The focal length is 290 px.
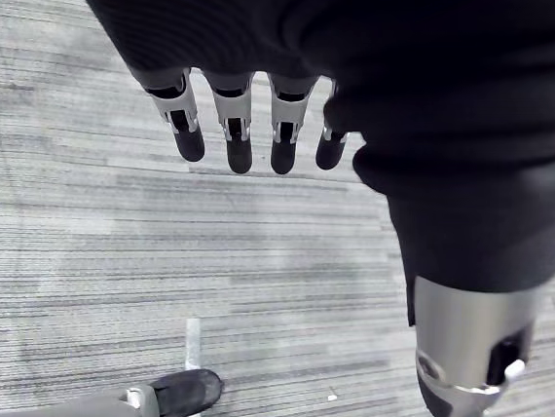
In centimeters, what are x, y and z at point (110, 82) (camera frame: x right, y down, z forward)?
(-36.2, -27.4, 67.2)

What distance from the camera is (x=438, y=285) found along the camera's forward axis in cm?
7.5

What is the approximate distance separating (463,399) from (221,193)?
1.931 feet

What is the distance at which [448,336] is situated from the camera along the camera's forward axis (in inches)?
3.35

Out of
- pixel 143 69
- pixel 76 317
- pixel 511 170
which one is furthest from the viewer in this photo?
pixel 76 317

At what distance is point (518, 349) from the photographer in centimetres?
7.9

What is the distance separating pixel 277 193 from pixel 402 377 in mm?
467

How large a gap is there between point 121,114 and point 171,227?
0.894 ft

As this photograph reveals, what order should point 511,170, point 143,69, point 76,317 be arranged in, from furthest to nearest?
point 76,317
point 143,69
point 511,170

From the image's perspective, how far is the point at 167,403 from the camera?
18.80 inches

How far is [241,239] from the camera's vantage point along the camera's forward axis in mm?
619

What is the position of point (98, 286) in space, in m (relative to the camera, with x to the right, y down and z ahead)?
(-0.309, 0.137, 0.534)

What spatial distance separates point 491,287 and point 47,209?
2.230 ft

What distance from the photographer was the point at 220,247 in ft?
1.98

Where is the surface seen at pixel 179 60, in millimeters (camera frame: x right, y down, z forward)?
(-28, -43, 88)

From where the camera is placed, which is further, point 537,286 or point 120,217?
point 120,217

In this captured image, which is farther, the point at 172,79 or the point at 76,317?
the point at 76,317

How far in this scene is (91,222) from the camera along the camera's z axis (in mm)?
569

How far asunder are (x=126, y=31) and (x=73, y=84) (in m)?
0.72

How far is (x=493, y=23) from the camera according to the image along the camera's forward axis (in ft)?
0.13

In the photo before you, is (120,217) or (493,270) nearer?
(493,270)

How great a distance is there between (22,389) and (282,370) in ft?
1.32

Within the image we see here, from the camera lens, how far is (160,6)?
6.7cm
